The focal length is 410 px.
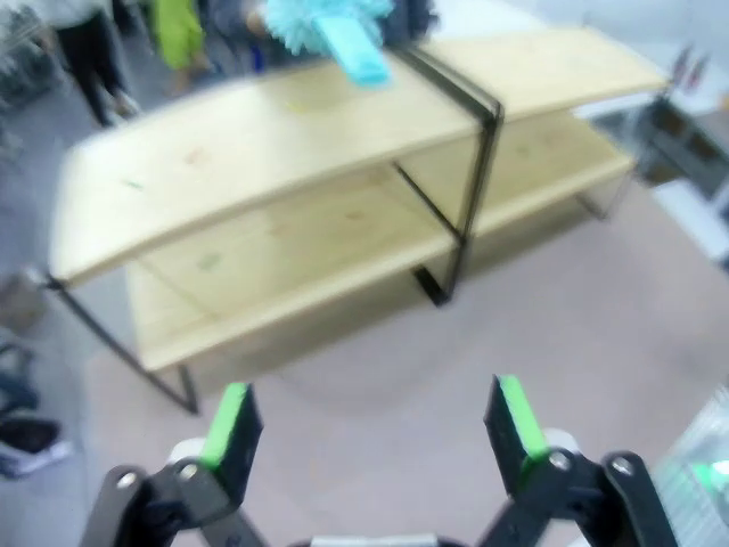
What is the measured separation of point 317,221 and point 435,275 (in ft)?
0.779

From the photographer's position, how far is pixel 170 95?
2743 millimetres

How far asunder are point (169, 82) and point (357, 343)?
3.236m

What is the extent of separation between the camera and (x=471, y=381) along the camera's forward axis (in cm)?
57.1

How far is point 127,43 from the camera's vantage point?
3.644m

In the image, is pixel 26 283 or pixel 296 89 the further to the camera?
pixel 26 283

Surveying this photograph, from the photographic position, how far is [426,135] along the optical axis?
34.8 centimetres

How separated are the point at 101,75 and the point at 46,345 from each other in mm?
1990

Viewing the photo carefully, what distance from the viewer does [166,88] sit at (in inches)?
111.04

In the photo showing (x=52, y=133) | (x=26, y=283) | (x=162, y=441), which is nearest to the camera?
(x=162, y=441)

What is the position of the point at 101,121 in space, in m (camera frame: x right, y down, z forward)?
(-2.002, -1.204, 2.541)

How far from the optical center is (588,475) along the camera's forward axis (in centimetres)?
9.1

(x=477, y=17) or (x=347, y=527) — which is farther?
(x=477, y=17)

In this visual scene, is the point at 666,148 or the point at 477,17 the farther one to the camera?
the point at 666,148

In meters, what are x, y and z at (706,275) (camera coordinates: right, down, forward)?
(0.721, -0.010, 0.663)

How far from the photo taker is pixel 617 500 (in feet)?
0.260

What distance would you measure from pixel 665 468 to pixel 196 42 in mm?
3330

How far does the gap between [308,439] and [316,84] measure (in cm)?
44.0

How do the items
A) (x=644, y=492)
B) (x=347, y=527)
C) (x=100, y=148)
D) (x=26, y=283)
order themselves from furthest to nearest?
(x=26, y=283), (x=347, y=527), (x=100, y=148), (x=644, y=492)

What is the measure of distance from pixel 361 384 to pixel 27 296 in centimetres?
190.9

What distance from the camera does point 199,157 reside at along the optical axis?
33.9 cm

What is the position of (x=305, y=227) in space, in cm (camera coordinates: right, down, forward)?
(-7.7, -6.8, 52.7)

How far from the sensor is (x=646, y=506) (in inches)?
2.86
